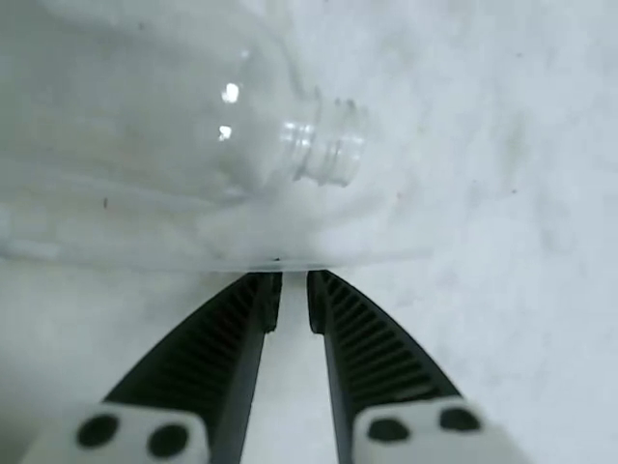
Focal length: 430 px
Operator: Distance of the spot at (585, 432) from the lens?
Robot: 17.1 cm
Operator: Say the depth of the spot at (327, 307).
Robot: 11.6 cm
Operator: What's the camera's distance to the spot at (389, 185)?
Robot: 13.9 cm
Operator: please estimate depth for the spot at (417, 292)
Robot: 14.8 cm
